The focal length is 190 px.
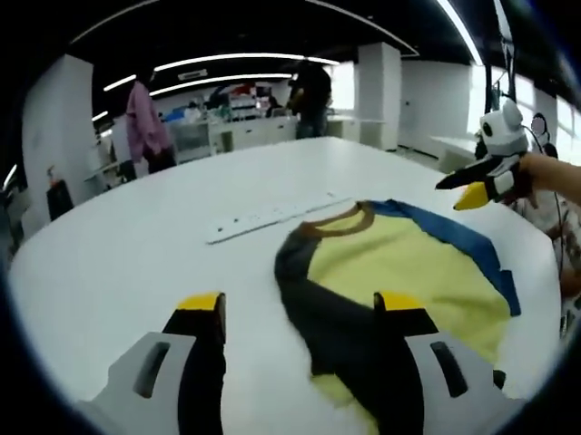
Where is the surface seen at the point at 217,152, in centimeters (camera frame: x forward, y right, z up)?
(193.9, -90.4, 68.2)

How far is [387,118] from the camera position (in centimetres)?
344.4

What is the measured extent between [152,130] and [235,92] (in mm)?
4581

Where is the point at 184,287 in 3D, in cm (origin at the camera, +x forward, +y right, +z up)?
(20.4, -14.7, -9.5)

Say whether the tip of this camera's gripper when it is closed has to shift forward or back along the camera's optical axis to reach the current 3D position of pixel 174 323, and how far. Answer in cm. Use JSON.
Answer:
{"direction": "back", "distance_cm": 5.8}

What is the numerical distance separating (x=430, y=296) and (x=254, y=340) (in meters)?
0.200

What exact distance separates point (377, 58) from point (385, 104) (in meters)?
1.111

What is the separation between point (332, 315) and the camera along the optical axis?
165mm

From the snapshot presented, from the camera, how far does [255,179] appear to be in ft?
1.602

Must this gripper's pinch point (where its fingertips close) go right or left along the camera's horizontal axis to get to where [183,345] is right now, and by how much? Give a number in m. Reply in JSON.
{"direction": "left", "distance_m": 0.043}

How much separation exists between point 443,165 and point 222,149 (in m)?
2.451

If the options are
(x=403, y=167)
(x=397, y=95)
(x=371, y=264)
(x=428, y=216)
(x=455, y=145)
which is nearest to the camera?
(x=371, y=264)

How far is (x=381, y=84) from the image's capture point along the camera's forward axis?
3086 millimetres

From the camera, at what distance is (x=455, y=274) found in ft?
0.625

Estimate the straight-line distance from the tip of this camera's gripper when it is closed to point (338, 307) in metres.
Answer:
0.075

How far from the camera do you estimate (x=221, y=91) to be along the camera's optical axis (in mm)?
4389

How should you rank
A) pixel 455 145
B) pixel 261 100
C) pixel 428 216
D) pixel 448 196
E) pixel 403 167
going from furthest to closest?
1. pixel 261 100
2. pixel 455 145
3. pixel 403 167
4. pixel 448 196
5. pixel 428 216

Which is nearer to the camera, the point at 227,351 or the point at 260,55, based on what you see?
the point at 227,351

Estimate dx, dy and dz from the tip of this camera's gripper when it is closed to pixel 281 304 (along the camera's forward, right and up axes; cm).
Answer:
(6.7, -1.5, -4.8)

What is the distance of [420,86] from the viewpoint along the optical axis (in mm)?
3062

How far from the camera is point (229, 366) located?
12.7cm

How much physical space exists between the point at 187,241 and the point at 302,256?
19.5 cm

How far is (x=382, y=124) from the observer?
135.76 inches

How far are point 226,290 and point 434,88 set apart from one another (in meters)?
4.999

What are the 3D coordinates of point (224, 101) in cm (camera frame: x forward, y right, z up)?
(453.4, -211.1, 322.4)

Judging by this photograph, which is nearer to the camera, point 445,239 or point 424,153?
point 445,239

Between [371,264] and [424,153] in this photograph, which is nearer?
[371,264]
